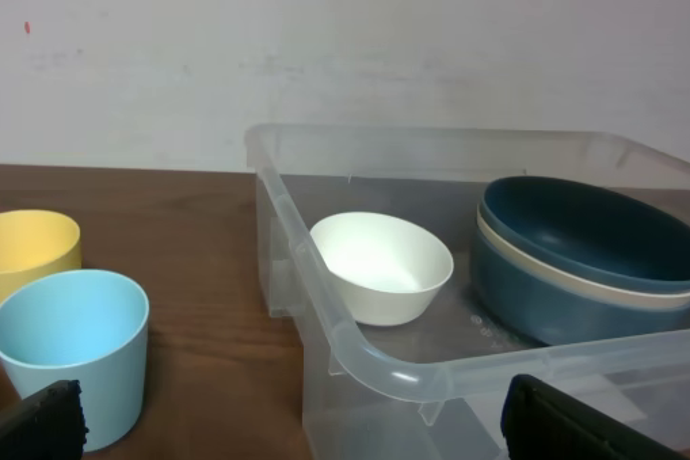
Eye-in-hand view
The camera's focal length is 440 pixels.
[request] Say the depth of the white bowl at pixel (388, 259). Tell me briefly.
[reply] It's roughly 41.1 centimetres from the lens.
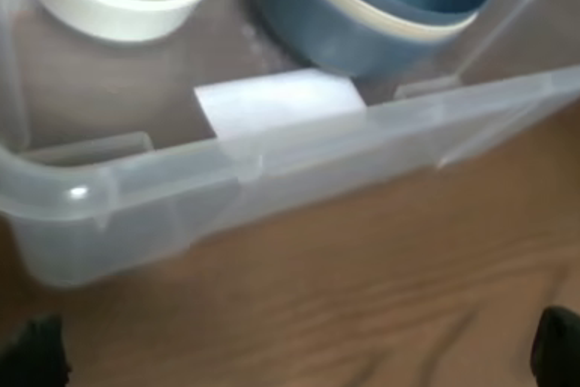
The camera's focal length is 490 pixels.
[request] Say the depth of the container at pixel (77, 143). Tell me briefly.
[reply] It's roughly 26.1 centimetres from the lens.
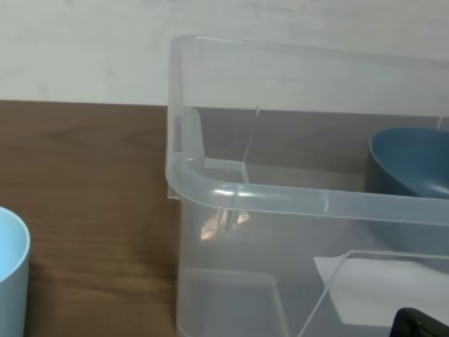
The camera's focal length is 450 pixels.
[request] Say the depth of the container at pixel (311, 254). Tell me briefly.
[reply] It's roughly 22.1 centimetres from the lens.
